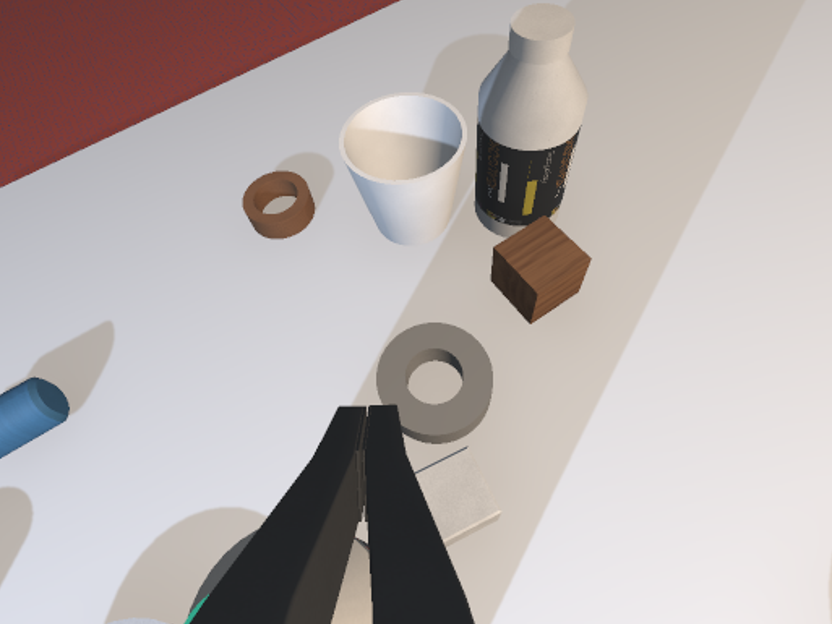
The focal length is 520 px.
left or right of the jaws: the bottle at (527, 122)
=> right
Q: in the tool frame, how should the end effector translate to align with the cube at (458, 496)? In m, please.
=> right 0.035, down 0.072
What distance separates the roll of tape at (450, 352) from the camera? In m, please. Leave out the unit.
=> 0.290
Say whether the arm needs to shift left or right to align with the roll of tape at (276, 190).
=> left
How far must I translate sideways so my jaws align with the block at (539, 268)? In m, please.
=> right 0.087
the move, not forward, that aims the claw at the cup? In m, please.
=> right 0.013, up 0.099
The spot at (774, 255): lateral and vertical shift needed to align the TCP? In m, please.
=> right 0.242, up 0.032
